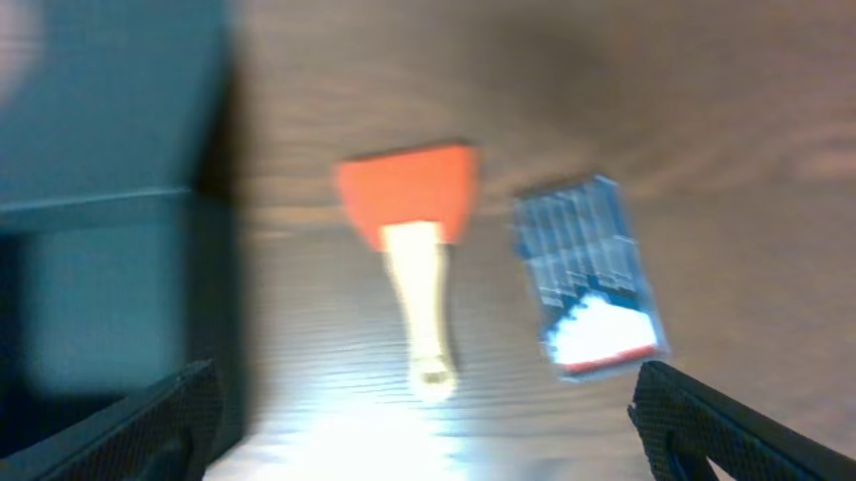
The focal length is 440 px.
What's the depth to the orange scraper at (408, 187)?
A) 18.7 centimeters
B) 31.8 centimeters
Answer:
B
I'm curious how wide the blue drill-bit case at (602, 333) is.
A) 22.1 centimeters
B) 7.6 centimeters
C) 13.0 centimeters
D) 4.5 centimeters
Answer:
B
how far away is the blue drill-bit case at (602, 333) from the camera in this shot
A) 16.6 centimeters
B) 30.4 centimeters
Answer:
B
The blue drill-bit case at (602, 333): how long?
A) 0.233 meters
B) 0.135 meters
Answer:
B
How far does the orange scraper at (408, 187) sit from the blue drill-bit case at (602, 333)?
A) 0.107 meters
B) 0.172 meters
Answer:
B
